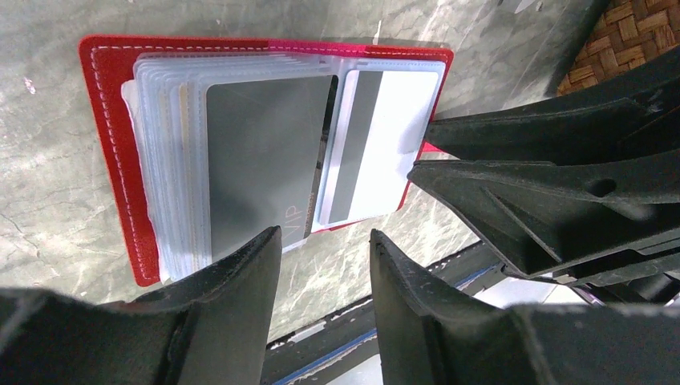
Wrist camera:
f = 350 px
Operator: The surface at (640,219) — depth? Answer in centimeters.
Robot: around 12.9 cm
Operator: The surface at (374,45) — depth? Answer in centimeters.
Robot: around 14.9 cm
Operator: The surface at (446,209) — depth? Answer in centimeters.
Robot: around 28.5 cm
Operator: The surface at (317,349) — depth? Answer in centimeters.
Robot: around 30.6 cm
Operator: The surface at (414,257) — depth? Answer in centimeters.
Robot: around 30.4 cm
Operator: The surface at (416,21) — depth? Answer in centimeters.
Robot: around 15.9 cm
